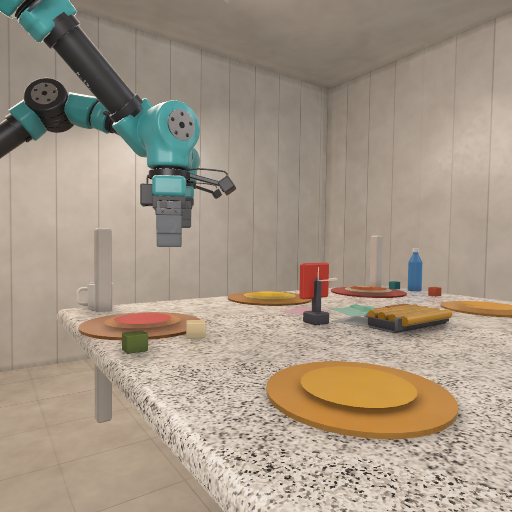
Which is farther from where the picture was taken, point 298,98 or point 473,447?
point 298,98

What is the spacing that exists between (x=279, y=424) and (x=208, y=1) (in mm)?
3155

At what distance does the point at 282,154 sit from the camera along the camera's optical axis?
419.1 centimetres

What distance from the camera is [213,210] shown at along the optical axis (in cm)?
375.4

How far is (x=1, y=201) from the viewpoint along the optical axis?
2797 millimetres

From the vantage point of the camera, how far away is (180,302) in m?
1.568

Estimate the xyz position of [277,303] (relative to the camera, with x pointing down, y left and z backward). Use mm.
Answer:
(183, -83, -1528)

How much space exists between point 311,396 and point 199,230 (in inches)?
124.09

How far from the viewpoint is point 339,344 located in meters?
0.968

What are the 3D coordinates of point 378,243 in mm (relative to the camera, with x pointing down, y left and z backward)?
(-68, -663, -2143)

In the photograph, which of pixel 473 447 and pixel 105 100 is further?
pixel 105 100

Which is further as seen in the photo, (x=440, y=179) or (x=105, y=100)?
(x=440, y=179)

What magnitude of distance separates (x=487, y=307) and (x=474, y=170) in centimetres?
213.6

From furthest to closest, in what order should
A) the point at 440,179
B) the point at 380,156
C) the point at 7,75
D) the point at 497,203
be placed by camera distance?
the point at 380,156 → the point at 440,179 → the point at 497,203 → the point at 7,75

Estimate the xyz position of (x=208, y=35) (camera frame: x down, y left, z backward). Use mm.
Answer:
(-1873, 404, -3364)

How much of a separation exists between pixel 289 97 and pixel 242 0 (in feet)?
4.695

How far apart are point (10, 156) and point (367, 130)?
3.200 meters

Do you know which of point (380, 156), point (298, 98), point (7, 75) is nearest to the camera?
point (7, 75)

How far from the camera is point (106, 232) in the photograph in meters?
1.339

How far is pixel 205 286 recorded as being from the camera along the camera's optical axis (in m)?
3.740

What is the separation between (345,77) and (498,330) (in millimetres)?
3703

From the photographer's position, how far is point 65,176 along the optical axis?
3022 mm

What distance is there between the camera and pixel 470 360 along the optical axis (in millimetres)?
852
